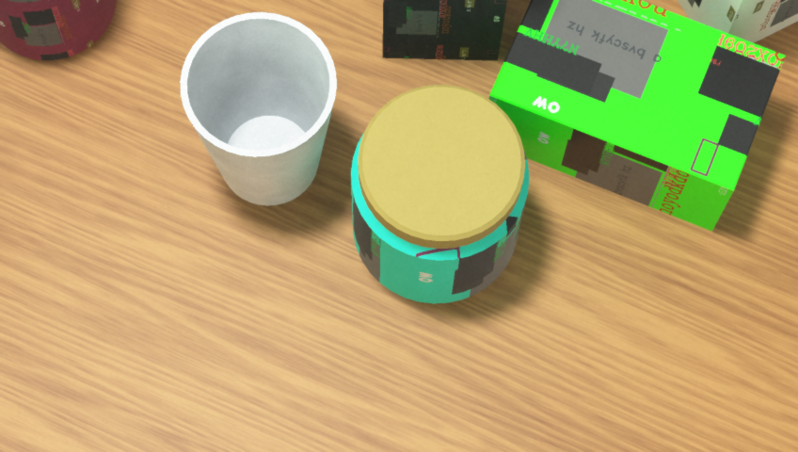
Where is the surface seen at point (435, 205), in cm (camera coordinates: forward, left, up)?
(85.7, -1.6, 0.9)

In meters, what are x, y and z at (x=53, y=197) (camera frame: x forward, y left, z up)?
(0.958, 0.175, 0.015)

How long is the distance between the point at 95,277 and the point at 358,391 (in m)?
0.144

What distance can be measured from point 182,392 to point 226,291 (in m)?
0.055

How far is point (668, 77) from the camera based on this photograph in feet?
3.006

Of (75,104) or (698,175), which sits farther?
(75,104)

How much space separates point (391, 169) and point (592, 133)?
10.7 centimetres

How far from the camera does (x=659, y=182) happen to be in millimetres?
926

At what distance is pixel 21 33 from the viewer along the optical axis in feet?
3.102

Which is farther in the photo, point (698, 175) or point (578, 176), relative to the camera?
point (578, 176)

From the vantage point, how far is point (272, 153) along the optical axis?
33.94 inches

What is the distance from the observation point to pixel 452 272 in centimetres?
88.9

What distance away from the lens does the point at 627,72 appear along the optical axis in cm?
91.7

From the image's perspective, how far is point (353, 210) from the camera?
905 millimetres

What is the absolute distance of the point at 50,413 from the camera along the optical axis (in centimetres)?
92.2

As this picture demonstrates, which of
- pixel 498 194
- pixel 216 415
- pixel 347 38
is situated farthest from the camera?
pixel 347 38

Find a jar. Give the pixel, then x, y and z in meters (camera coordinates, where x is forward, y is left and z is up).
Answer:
(438,193), at (0.859, -0.018, 0.015)

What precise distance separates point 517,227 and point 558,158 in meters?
0.069
